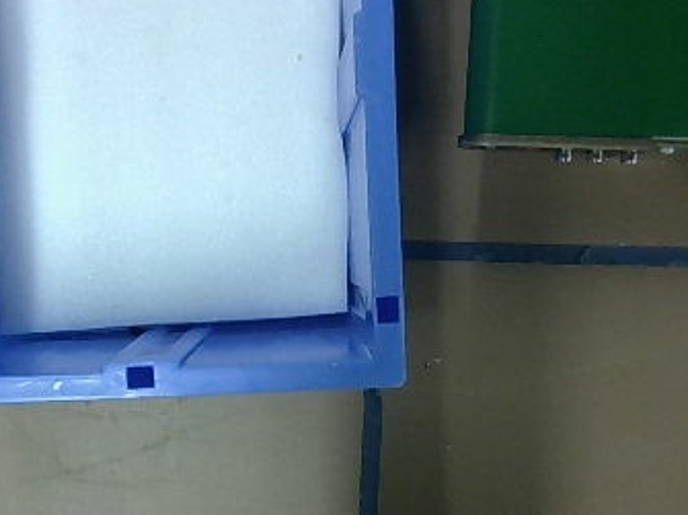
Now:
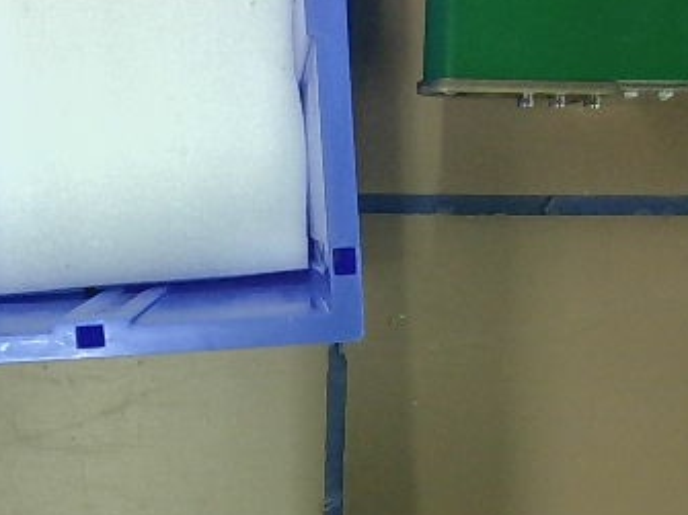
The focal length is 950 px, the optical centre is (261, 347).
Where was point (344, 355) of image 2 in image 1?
[380, 398]
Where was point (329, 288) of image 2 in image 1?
[372, 335]
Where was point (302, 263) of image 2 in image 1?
[341, 307]
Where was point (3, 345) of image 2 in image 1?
[56, 384]
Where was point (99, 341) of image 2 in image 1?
[149, 382]
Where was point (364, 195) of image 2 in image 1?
[404, 244]
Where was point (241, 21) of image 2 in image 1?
[288, 74]
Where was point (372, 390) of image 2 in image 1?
[407, 432]
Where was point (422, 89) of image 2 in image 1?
[462, 142]
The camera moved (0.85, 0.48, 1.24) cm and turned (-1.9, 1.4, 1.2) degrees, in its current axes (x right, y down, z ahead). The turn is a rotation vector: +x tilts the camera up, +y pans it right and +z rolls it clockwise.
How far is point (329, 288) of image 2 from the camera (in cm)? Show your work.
In image 1: (372, 335)
Lens distortion: small
Corrected for the turn = (372, 335) rotated by (1.9, -1.4, -1.2) degrees = (348, 301)
Shift in x = 348 - 329 = 19 px
Pixels from centre = 348 - 261 = 87 px
Depth = (focal length * move right - pixels from centre * move ahead) / shift = (950 * 0.85 - 87 * 1.24) / 19 = (807.5 - 107.88) / 19 = 699.62 / 19 = 36.8 cm
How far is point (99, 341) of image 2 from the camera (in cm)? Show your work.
In image 1: (149, 382)
Lens distortion: small
Corrected for the turn = (149, 382) rotated by (1.9, -1.4, -1.2) degrees = (126, 353)
Shift in x = 126 - 99 = 27 px
Pixels from centre = 126 - 261 = -135 px
Depth = (focal length * move right - pixels from centre * move ahead) / shift = (950 * 0.85 - (-135) * 1.24) / 27 = (807.5 - (-167.4)) / 27 = 974.9 / 27 = 36.1 cm
